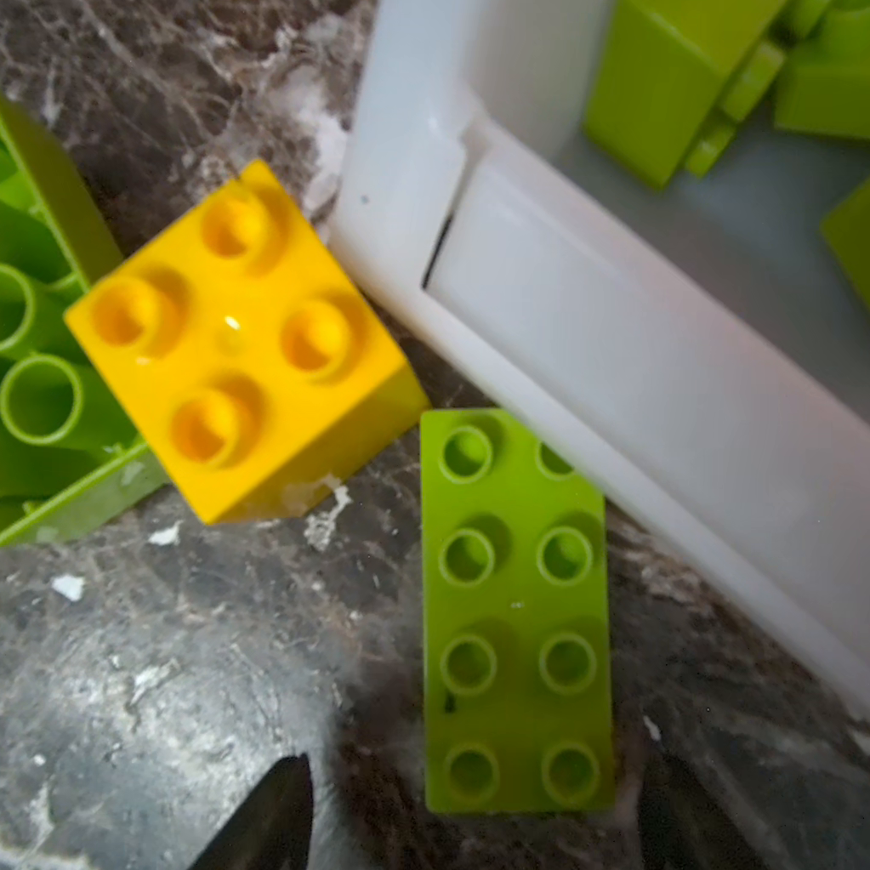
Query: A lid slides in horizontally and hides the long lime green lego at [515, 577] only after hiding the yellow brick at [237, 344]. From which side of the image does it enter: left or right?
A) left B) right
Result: A) left
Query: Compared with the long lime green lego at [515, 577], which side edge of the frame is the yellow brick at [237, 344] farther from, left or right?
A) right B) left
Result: A) right
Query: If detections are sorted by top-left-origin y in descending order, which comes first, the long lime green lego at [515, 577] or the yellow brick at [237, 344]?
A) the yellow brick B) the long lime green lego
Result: B) the long lime green lego
